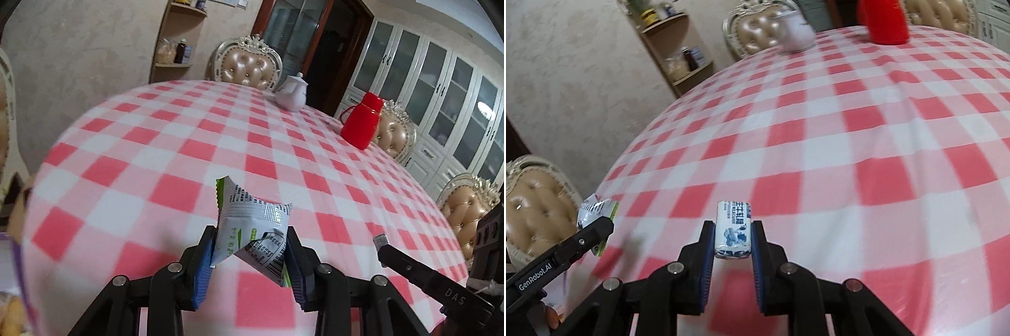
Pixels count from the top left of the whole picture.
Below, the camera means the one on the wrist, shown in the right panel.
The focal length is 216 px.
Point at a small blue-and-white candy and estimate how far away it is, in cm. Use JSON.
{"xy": [733, 229], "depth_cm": 11.3}
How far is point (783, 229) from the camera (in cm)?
17.9
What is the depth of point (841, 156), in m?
0.21
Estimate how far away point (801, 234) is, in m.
0.17
